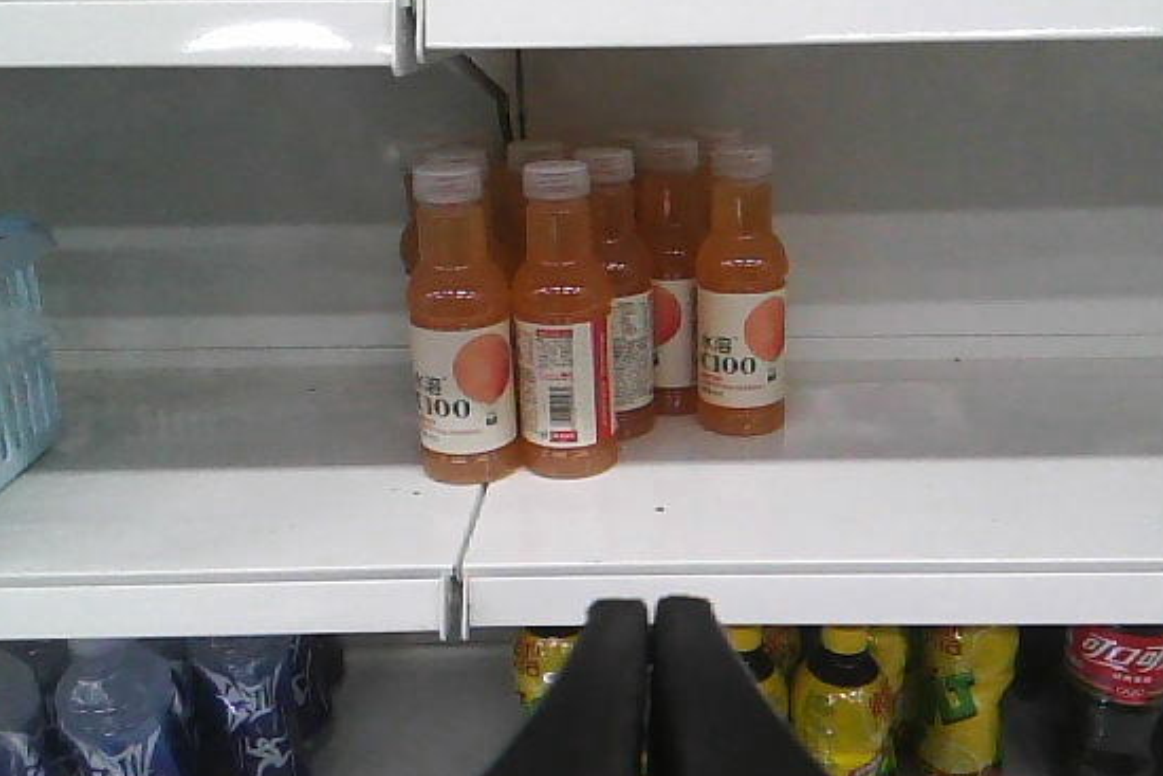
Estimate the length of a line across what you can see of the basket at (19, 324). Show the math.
True size ~ 16.6 cm
Opposite edges: (19, 218), (19, 474)
Size in the image = 474 - 218 = 256 px
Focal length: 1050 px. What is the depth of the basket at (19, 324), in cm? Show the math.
Depth = focal length * true size / size in the image = 1050 * 16.6 / 256 = 68.1 cm
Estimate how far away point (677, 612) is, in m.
0.113
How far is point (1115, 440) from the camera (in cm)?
72.0
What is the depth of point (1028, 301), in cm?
86.8
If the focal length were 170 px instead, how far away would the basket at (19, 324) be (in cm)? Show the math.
Depth = focal length * true size / size in the image = 170 * 16.6 / 256 = 11.0 cm
